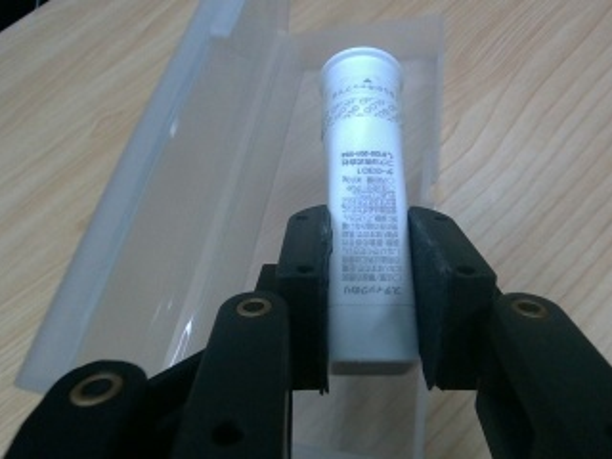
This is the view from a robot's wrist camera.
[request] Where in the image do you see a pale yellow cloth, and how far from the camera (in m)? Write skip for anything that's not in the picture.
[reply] skip
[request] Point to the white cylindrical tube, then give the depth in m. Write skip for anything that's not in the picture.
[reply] (x=364, y=180), 0.10 m
